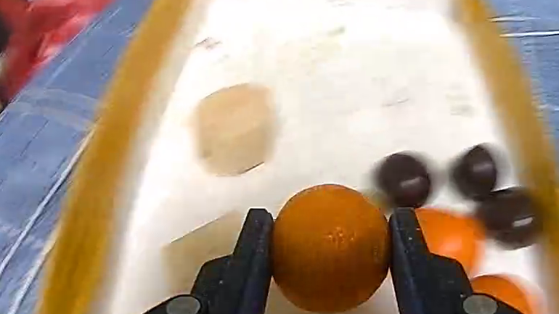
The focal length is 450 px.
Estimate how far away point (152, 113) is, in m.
0.21
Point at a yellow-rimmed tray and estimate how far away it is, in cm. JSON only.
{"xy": [376, 59], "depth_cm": 27.6}
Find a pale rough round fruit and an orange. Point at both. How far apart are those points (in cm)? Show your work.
Pale rough round fruit: at (234, 118), depth ≈ 19.5 cm
Orange: at (332, 246), depth ≈ 10.3 cm
Offset in the image plane ≈ 5.1 cm
Depth offset = 19.5 − 10.3 = 9.2 cm
Distance = √(offset in the image plane² + depth offset²) = √(5.1² + 9.2²) = 10.5 cm
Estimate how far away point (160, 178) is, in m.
0.20
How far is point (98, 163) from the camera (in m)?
0.16
